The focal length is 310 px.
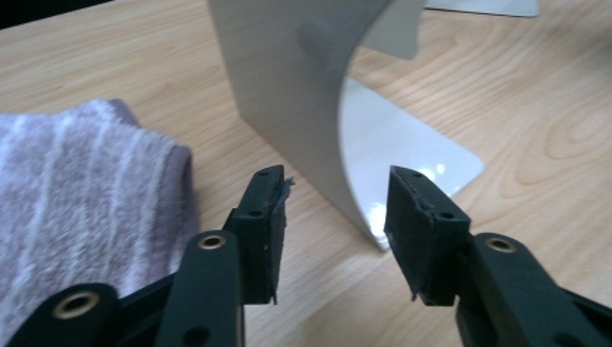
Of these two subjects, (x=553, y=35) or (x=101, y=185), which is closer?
(x=101, y=185)

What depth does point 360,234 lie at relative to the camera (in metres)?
0.151

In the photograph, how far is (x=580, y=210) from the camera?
153mm

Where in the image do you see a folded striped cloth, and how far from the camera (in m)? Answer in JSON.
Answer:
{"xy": [80, 194], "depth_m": 0.125}

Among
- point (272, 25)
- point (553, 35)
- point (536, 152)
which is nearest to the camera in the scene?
point (272, 25)

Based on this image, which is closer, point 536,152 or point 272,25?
point 272,25

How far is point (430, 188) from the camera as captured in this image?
0.283ft

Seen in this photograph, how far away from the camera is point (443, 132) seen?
19.5 centimetres

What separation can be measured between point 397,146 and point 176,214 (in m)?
0.128

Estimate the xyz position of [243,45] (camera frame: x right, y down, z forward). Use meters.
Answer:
(-0.031, -0.062, 0.152)

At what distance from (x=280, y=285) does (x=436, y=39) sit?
0.813 feet

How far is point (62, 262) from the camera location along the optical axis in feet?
0.373

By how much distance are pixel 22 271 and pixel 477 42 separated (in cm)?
32.3

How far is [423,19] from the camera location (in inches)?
11.84

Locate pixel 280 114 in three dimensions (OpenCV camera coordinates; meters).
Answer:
(-0.013, -0.030, 0.160)

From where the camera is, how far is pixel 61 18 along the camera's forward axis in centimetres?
35.8

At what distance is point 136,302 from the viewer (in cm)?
6.1

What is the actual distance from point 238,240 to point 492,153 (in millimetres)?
166
